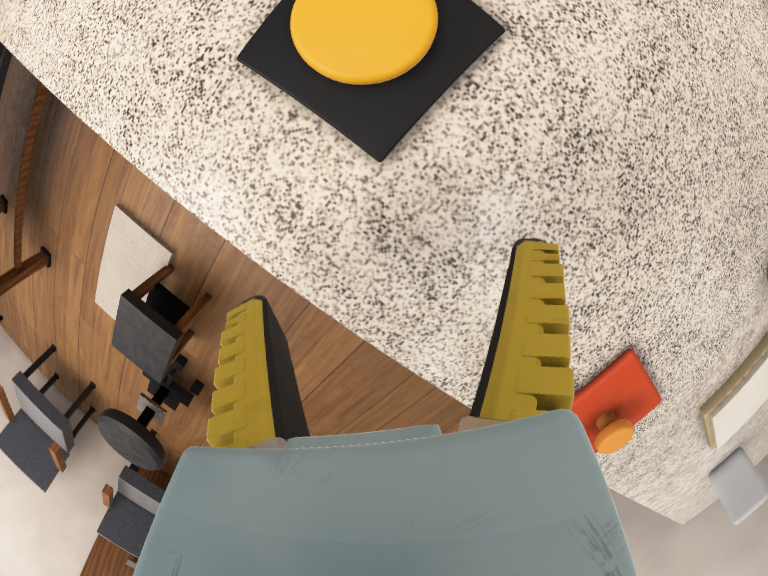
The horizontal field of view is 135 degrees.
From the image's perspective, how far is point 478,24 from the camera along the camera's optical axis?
13.1 cm

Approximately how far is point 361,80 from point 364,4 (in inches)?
1.55

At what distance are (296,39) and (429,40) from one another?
0.062m

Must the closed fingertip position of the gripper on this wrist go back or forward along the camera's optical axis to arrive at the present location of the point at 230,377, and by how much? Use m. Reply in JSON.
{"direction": "back", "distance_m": 0.049}

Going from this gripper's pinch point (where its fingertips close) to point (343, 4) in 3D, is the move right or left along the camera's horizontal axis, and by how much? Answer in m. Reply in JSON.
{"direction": "left", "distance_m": 0.021}

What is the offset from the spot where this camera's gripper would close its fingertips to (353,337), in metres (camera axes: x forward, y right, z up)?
(1.199, -0.129, -0.202)

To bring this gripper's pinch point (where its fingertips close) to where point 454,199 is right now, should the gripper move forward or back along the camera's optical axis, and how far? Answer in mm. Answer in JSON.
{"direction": "forward", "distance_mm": 48}

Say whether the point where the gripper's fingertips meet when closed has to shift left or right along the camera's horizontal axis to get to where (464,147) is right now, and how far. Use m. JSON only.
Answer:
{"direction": "right", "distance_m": 0.044}

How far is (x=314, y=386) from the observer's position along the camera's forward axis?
1.481 m

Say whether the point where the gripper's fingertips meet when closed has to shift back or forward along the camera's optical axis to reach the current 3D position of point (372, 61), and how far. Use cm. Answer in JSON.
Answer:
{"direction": "back", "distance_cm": 1.8}

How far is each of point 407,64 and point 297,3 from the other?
63mm

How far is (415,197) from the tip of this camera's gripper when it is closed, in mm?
77

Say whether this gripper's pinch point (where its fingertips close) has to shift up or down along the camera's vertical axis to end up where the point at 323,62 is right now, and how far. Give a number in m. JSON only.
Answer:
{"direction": "up", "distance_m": 0.107}

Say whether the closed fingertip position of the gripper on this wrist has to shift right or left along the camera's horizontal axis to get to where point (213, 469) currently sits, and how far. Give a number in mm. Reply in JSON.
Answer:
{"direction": "left", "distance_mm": 35}

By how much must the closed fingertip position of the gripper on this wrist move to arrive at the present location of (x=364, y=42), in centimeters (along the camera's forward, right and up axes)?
(-2.2, -1.1, 11.4)

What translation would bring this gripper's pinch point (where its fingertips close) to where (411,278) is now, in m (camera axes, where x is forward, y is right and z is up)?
(0.073, 0.016, 0.010)

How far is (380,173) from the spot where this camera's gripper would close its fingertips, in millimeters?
83

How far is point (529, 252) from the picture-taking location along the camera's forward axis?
0.112m

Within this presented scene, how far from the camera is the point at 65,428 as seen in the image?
128.3 cm

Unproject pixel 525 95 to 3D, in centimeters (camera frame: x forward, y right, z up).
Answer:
(15.6, 8.4, 11.4)
